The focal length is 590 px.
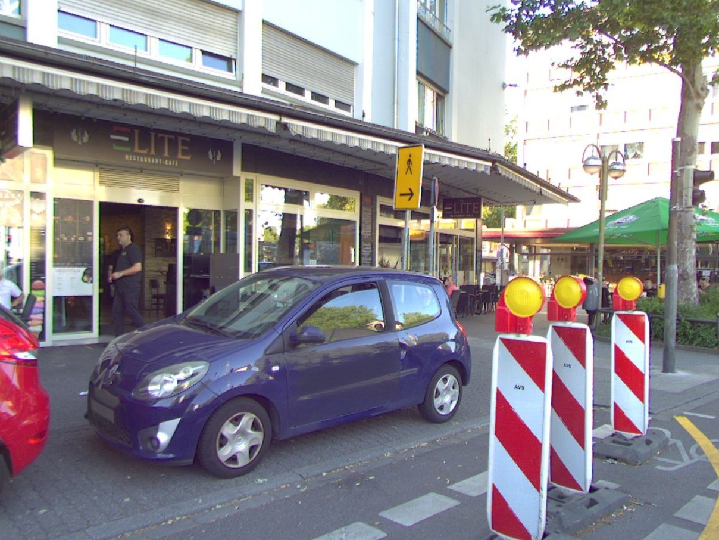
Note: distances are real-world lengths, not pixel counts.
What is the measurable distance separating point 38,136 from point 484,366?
7281 millimetres

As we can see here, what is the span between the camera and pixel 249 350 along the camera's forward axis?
4.32m

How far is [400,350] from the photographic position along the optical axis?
5.34 m

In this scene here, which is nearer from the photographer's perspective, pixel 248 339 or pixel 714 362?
pixel 248 339

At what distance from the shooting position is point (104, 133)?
922cm

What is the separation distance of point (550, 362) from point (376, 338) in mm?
5056

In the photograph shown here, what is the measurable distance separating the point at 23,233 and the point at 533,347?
8.48 m

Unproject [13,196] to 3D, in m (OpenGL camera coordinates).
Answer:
(-4.93, 1.00, -8.44)

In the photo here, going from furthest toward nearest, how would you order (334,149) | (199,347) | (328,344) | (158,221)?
1. (158,221)
2. (334,149)
3. (328,344)
4. (199,347)

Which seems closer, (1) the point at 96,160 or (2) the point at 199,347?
(2) the point at 199,347

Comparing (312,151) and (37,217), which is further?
(312,151)

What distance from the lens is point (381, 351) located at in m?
5.21

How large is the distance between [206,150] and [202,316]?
607cm

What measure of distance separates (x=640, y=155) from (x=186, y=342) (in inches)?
1283

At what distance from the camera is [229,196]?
440 inches

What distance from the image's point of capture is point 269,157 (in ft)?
37.1

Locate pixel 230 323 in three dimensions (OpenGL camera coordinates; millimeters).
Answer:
(-1044, -418, -4771)

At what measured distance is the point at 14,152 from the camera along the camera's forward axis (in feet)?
27.6

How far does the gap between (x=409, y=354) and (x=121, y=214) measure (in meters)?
15.3

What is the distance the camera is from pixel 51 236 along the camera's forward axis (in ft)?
30.9

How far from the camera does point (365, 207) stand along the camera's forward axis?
1385cm

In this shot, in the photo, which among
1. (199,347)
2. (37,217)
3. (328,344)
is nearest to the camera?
(199,347)

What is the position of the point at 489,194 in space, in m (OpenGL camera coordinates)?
(4.21, 2.36, -19.12)
